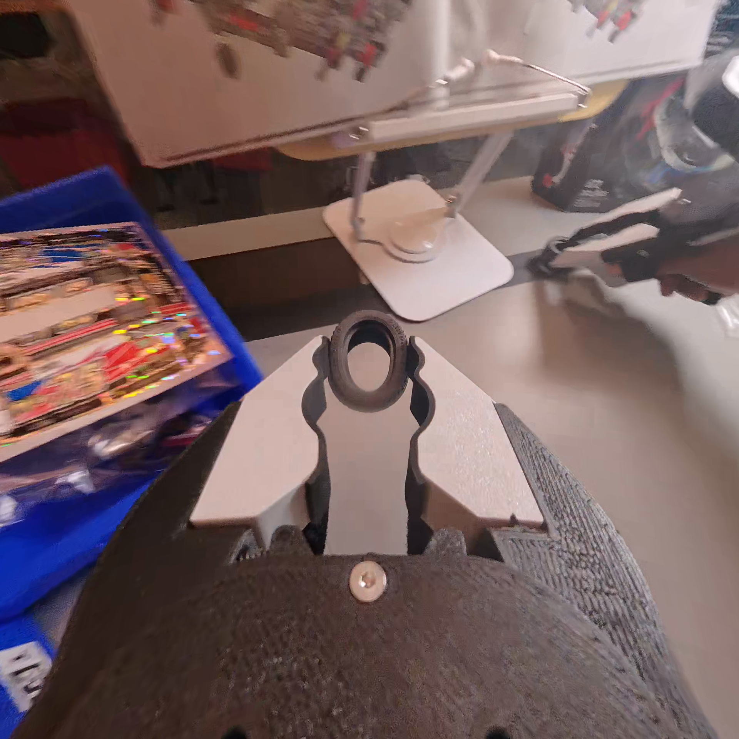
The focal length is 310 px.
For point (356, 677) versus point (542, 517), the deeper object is point (542, 517).
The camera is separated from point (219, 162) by 1561 mm.
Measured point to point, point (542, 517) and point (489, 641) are 29 mm apart.
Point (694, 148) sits 366 mm from the camera.
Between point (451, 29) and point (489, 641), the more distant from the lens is point (451, 29).
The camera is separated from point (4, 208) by 270 mm.
